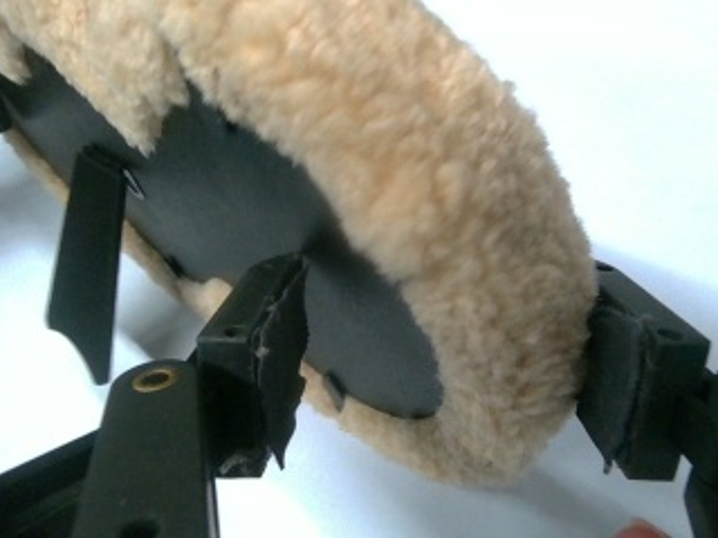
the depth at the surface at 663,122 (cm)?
19
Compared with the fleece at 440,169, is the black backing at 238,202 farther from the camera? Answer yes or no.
yes
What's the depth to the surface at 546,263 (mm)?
71
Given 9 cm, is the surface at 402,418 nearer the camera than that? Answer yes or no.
no
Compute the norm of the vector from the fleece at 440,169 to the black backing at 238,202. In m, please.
0.07
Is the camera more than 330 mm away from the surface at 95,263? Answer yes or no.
no
